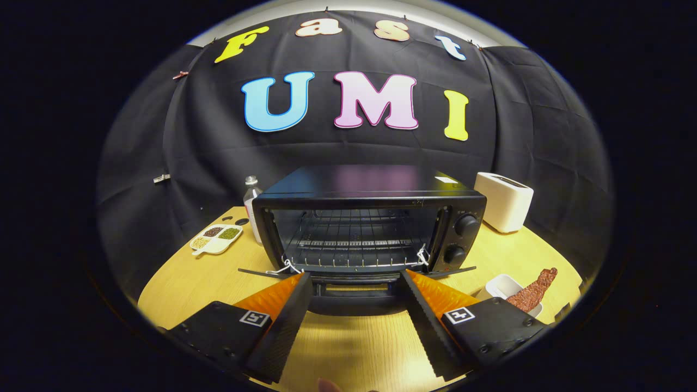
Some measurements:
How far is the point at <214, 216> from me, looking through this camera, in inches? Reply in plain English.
Relative to the camera, the point at <214, 216> sits at a depth of 26.1 inches.

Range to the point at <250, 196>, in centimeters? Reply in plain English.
The estimated depth of the point at <250, 196> from the camera is 36.3 centimeters.

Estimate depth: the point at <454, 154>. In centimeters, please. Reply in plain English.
Looking through the camera, the point at <454, 154> is about 73.5 centimeters away.

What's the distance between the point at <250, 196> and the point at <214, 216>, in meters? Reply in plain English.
The distance separating the point at <250, 196> and the point at <214, 216> is roughly 0.530 meters.

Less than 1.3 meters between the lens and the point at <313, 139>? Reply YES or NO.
YES

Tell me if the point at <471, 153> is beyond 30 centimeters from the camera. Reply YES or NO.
YES

